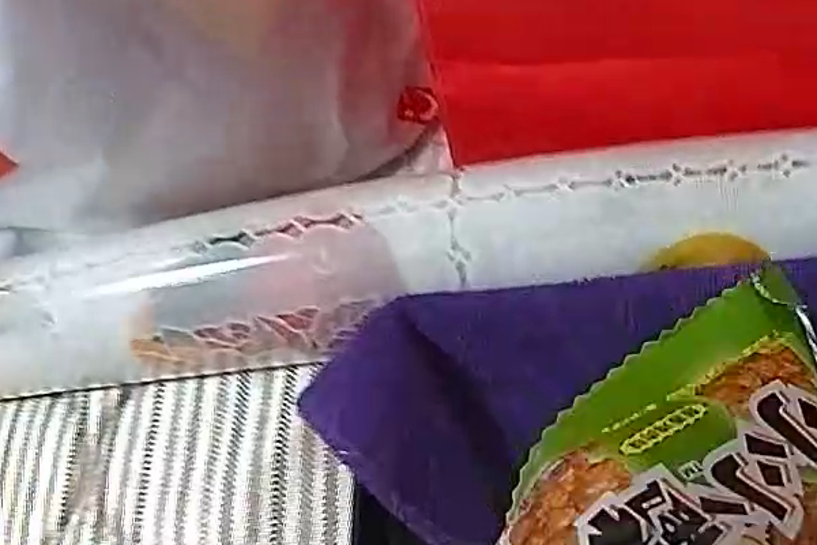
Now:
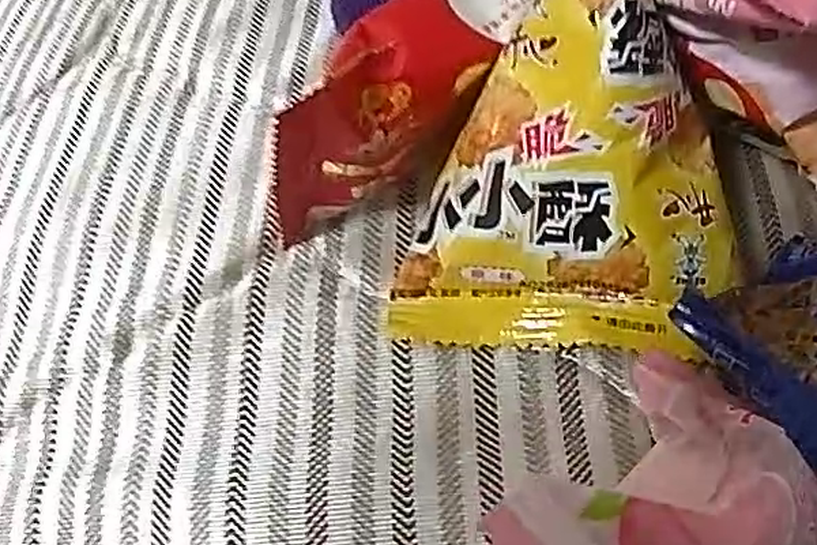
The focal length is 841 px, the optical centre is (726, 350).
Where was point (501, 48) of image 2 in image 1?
out of view
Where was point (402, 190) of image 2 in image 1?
out of view
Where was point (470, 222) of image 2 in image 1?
out of view
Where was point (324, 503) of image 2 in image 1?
out of view
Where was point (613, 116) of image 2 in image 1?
out of view
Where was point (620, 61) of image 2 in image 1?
out of view
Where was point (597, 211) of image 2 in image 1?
out of view
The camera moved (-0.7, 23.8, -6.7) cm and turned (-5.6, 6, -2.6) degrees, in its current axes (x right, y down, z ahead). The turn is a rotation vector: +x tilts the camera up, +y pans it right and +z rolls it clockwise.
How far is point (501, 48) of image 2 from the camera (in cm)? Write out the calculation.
In image 1: out of view, so can't triangulate
Estimated depth ≈ 14.5 cm
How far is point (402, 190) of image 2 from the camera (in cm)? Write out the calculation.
In image 1: out of view, so can't triangulate
Estimated depth ≈ 16.9 cm
